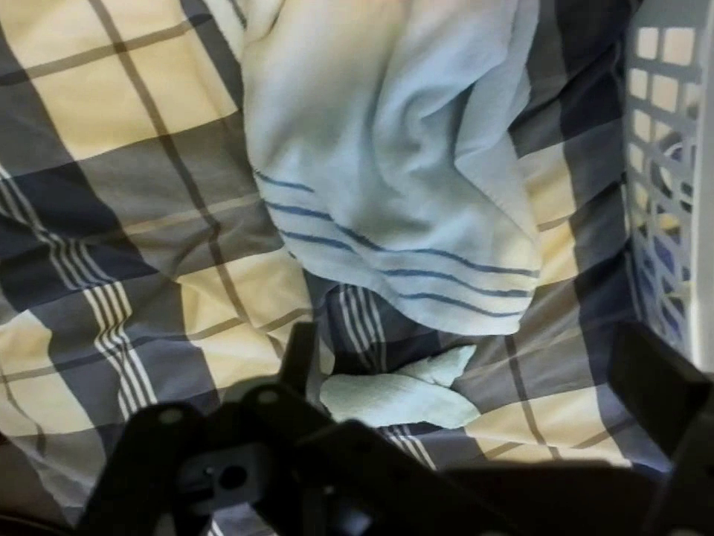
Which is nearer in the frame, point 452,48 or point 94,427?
point 452,48

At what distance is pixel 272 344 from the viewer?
1.842ft

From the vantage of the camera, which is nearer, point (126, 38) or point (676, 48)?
point (676, 48)

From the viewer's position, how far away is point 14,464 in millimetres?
1370

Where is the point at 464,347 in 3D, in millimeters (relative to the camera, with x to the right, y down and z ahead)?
(112, 82, 565)

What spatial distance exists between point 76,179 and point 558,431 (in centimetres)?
56.7

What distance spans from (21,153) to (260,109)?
0.702 feet

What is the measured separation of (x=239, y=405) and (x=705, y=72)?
0.309 m

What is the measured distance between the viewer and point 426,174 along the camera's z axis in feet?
1.513

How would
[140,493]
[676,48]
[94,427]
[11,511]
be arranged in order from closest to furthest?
[140,493] < [676,48] < [94,427] < [11,511]

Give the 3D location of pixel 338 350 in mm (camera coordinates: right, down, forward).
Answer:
(-19, 86, 569)

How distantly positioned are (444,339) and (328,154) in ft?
0.751

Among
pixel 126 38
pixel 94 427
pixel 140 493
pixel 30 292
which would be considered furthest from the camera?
pixel 94 427

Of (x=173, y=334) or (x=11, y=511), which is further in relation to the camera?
(x=11, y=511)

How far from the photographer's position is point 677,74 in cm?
36.8

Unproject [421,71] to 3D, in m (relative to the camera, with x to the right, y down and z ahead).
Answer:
(0.050, -0.152, 0.421)

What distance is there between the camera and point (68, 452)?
612 millimetres

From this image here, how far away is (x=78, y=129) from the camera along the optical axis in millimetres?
475

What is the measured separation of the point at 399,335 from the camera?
22.26 inches

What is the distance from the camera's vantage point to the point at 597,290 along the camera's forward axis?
0.562 metres

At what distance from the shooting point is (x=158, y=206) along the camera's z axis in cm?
50.5

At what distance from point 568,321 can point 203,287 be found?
37.8 cm

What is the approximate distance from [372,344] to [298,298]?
9.3 cm
